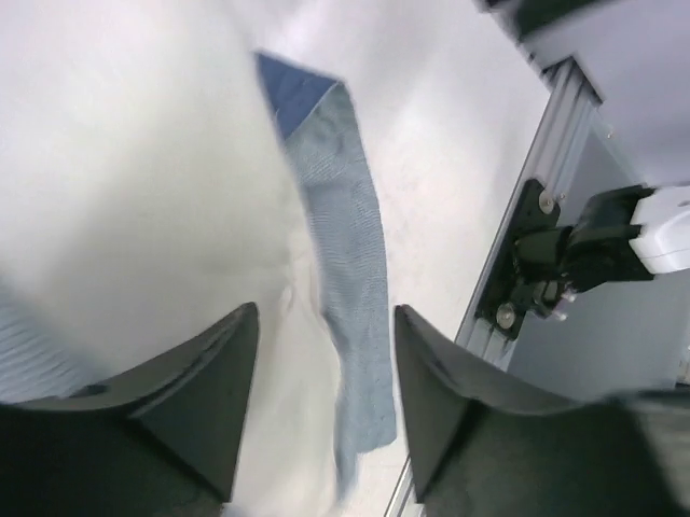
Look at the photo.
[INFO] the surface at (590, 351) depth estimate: 23.0 inches
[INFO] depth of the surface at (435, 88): 17.5 inches
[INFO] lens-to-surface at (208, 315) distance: 12.0 inches
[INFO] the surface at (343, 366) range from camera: 14.5 inches
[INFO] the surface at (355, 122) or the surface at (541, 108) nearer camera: the surface at (355, 122)
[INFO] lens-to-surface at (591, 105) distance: 24.1 inches
